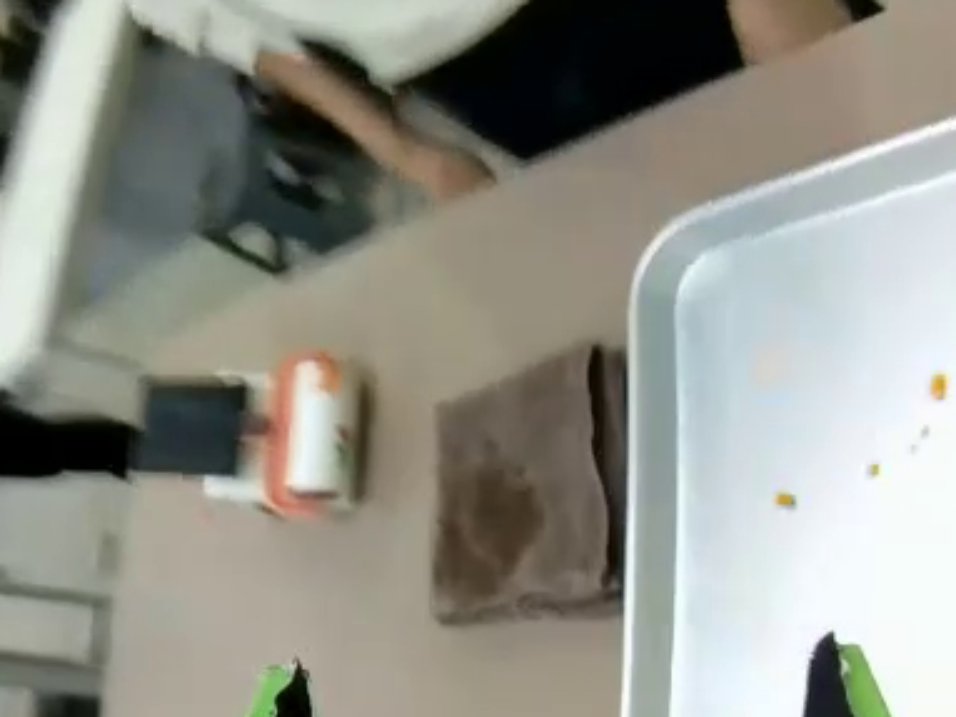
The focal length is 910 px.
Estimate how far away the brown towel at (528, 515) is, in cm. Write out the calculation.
True size ≈ 15.3 cm
Edges: (526, 613), (533, 368)
Size in the image = sqrt((533 - 526)^2 + (613 - 368)^2) = 245 px
Depth = focal length * true size / size in the image = 910 * 15.3 / 245 = 56.8 cm
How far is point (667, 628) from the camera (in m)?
0.46
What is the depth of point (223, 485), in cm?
71.0
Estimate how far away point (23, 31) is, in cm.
426.6
